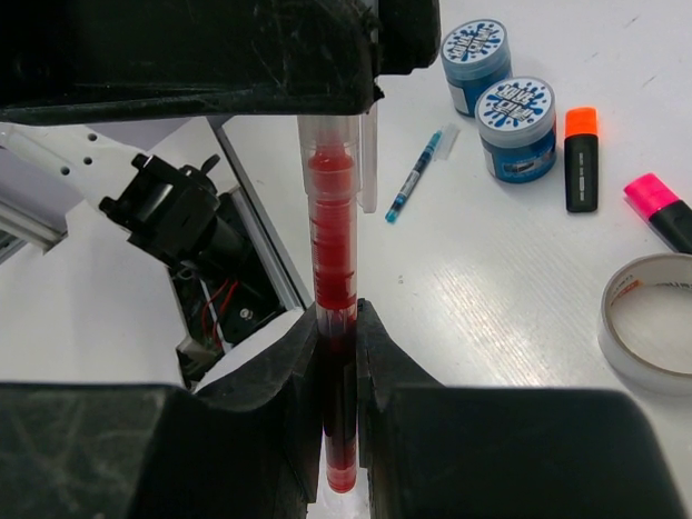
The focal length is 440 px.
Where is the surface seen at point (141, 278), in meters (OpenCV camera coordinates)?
(-0.257, 0.024, 0.555)

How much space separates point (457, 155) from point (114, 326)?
0.45 meters

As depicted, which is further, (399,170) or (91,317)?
(91,317)

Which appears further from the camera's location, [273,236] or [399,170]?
[273,236]

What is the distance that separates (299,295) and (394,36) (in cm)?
38.7

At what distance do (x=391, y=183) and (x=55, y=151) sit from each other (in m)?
0.30

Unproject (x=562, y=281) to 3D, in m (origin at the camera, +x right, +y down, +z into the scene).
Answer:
(0.174, 0.018, 0.344)

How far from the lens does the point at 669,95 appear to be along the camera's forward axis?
0.38 m

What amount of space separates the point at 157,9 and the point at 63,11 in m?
0.02

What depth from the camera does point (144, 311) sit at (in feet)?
1.73

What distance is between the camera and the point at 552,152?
14.93 inches

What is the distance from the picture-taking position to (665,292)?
30.9 centimetres

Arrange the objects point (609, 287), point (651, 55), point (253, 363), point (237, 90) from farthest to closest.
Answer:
point (651, 55) → point (609, 287) → point (253, 363) → point (237, 90)

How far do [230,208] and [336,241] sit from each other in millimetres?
472

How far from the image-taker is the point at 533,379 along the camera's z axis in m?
0.32

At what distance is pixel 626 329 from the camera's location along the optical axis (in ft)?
1.01

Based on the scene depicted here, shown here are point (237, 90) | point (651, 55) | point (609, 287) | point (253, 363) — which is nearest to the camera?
point (237, 90)

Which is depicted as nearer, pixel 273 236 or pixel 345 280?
pixel 345 280

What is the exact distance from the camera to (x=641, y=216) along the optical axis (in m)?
0.34

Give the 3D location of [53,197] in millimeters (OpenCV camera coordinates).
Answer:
(-444, -95, 670)

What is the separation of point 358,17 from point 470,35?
16.38 inches

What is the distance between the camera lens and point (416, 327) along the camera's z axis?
378mm

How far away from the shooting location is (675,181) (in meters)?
0.34
